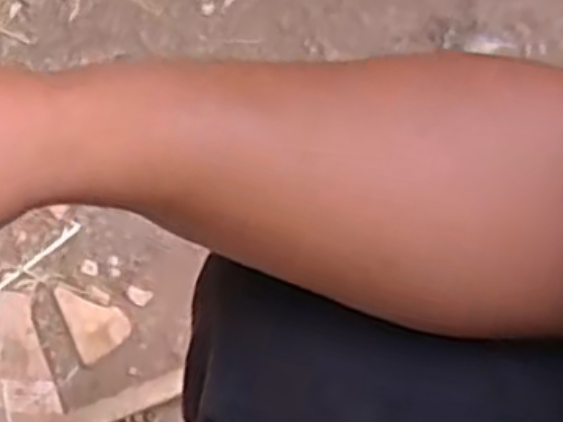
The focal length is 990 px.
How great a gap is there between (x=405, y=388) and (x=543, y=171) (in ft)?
0.339

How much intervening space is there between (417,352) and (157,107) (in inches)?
5.79

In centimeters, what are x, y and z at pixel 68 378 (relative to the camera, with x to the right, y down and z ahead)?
(-18.5, 14.6, 85.5)

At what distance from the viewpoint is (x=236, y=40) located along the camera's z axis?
1071 mm

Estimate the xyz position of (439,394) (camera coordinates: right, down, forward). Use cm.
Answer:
(6.4, 7.5, 41.1)

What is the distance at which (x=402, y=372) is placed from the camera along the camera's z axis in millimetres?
411

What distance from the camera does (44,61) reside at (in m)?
1.041

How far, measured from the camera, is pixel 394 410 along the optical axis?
16.12 inches

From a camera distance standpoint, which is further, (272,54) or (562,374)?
(272,54)

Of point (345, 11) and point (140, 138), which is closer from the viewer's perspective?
point (140, 138)

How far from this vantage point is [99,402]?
2.681ft

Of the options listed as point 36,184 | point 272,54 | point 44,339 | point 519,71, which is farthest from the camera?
point 272,54

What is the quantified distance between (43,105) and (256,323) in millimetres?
131

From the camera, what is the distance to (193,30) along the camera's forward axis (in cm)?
105.9

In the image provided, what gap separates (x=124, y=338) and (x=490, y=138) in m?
0.551

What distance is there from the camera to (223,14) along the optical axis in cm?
107.7

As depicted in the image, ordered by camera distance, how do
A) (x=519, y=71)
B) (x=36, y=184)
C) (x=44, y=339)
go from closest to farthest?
(x=36, y=184) < (x=519, y=71) < (x=44, y=339)

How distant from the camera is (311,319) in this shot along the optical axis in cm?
41.7

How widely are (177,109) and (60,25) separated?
0.735 meters

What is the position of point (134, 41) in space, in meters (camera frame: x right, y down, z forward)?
(-0.155, -0.178, 1.038)

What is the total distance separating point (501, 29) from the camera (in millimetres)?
1070

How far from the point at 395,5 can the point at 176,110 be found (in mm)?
785

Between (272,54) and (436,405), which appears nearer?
(436,405)
